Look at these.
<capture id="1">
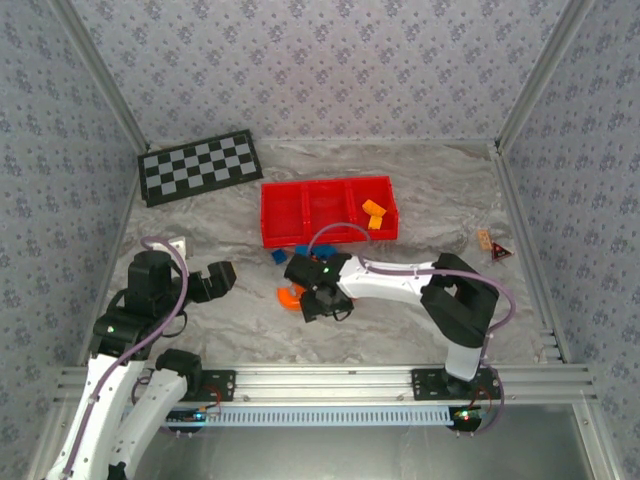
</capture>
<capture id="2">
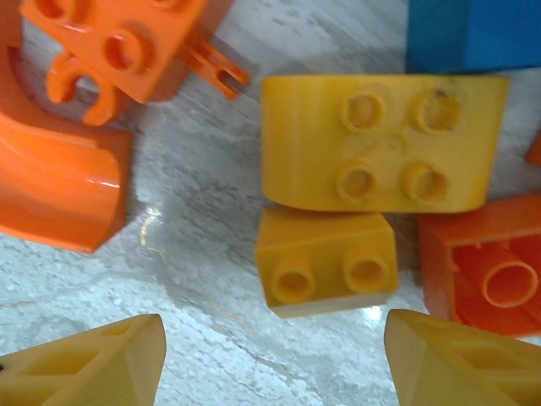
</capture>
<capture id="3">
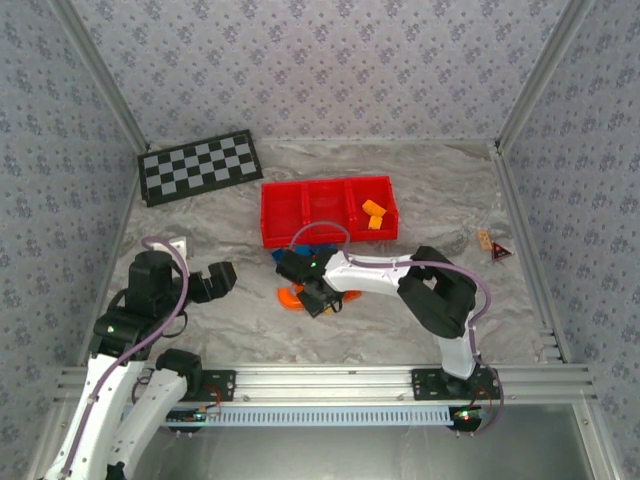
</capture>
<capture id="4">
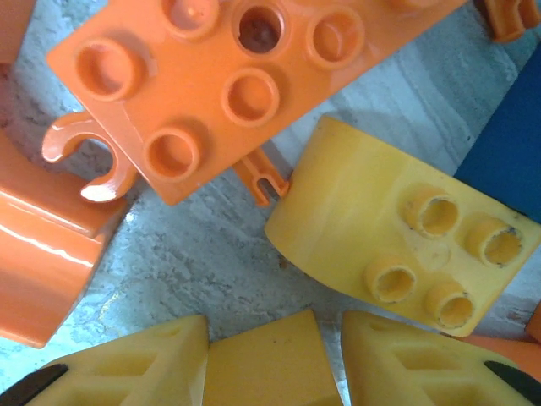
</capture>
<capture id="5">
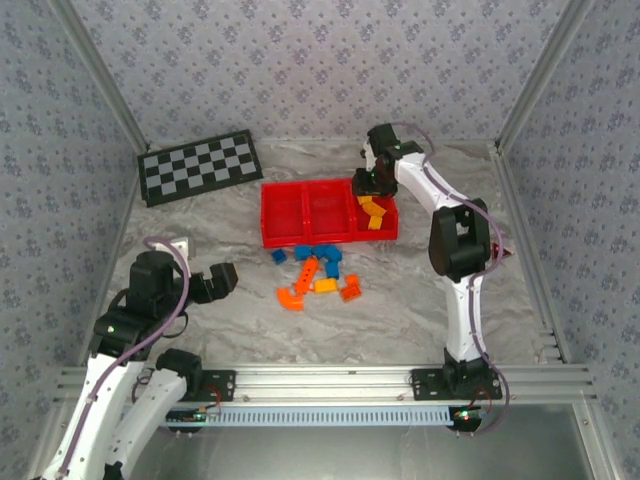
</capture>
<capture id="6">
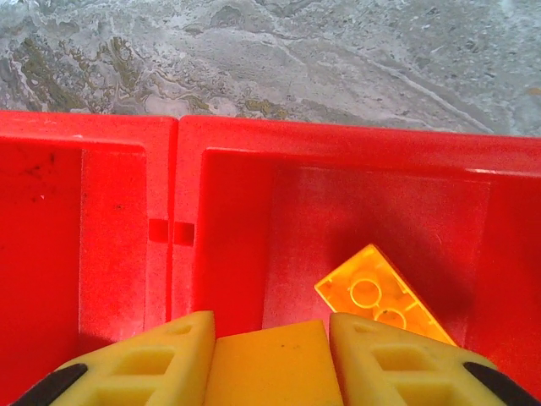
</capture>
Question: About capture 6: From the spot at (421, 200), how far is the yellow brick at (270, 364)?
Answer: 109 mm

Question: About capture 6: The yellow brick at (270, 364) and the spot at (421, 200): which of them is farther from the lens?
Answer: The spot at (421, 200)

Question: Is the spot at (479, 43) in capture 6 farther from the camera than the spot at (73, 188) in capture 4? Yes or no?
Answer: Yes

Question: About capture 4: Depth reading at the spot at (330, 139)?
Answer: 70 mm

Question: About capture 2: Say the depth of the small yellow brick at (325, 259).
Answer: 73 mm

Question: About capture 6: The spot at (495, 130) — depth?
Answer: 143 mm

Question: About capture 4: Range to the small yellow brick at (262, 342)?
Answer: 88 mm

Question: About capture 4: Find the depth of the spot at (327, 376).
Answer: 73 mm

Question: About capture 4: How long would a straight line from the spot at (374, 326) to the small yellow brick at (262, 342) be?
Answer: 30 mm

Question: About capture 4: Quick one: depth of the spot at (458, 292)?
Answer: 68 mm

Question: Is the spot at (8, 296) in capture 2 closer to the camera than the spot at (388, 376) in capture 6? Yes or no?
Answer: No

